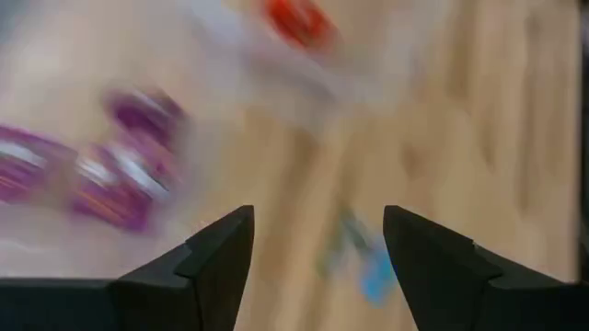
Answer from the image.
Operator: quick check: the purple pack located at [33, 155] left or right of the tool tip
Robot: left
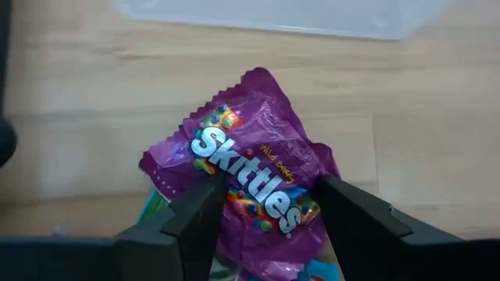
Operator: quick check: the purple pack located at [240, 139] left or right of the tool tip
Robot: left
